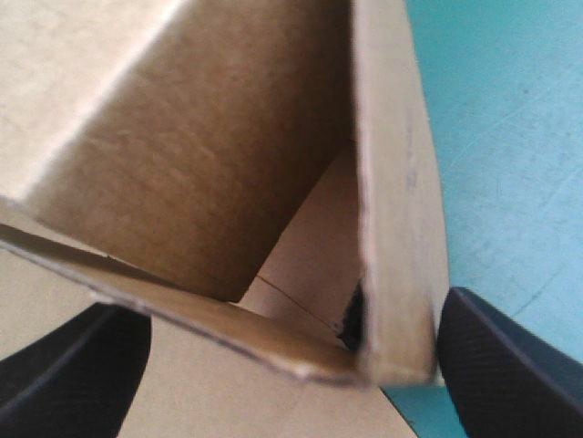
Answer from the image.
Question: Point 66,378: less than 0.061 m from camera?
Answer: No.

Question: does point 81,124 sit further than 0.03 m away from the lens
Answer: Yes.

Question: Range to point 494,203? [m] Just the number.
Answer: 0.228

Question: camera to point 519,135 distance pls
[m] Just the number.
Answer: 0.234

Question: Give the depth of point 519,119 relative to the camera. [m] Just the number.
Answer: 0.236

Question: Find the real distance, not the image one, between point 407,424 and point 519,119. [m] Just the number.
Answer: 0.161

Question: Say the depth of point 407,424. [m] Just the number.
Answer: 0.211

